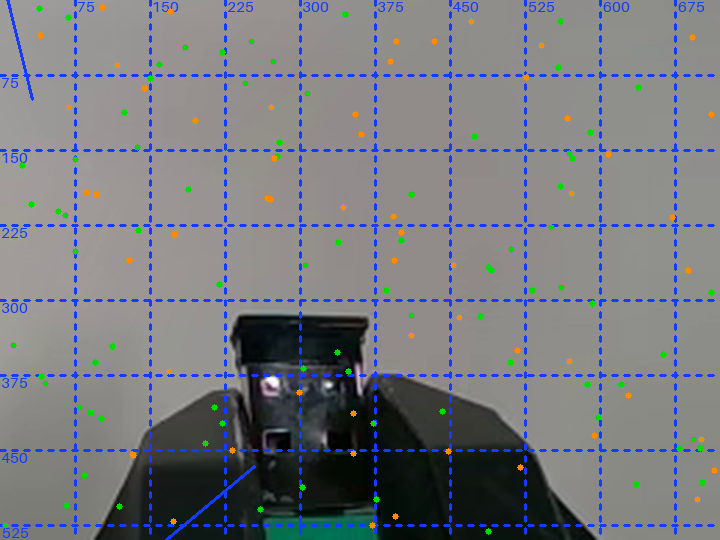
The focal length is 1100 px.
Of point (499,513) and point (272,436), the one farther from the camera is point (272,436).
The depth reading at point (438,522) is 7.3cm.
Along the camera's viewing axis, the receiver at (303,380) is 10.0cm out.
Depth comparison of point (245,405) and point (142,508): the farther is point (245,405).
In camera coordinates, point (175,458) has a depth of 7.8cm.
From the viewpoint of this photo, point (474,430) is 8.5cm away.
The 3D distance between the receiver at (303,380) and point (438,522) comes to 3.0cm.
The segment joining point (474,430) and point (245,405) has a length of 2.4cm.
